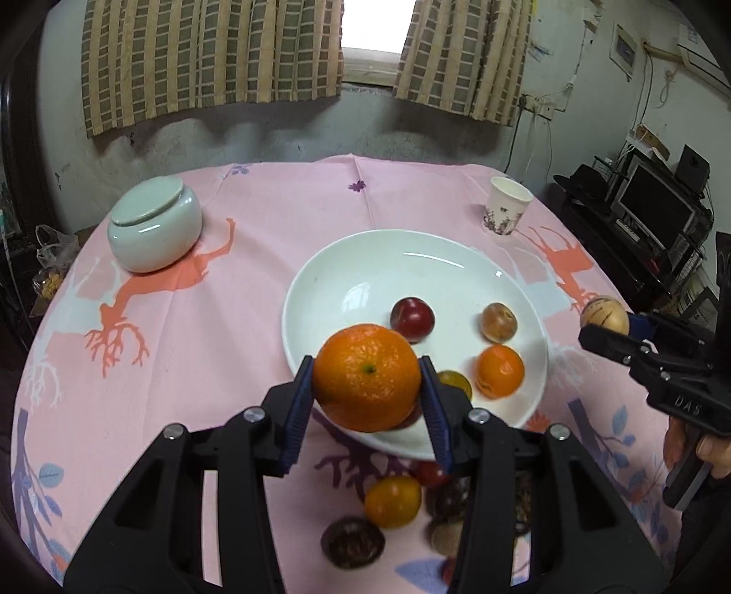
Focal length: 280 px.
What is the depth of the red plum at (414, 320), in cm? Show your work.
Actual span ≈ 4.1 cm
Opposite edges: (395, 304), (430, 333)
Span in the image = √((430 - 395)² + (333 - 304)²) = 45 px
Depth = focal length × actual span / span in the image = 280 × 4.1 / 45 = 25.5 cm
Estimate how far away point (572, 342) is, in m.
0.278
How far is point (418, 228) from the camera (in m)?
0.387
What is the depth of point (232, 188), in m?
0.408
